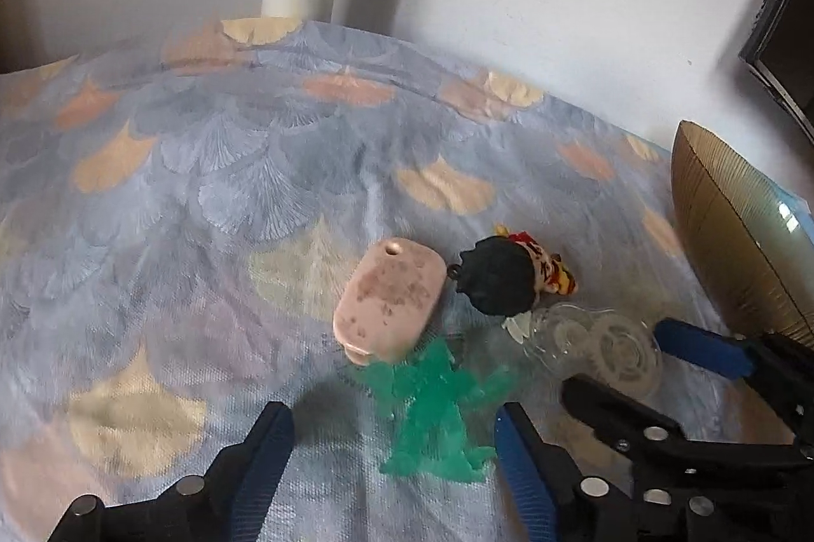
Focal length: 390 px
Would the brown ribbed bowl @ [715, 206] be cut away before the middle if you cropped the photo bit by bit from its right side?
Yes
Ignoring the half of the frame that the part of the patterned cloth @ [129, 246] is in, which half remains to look at, left or right?
Right
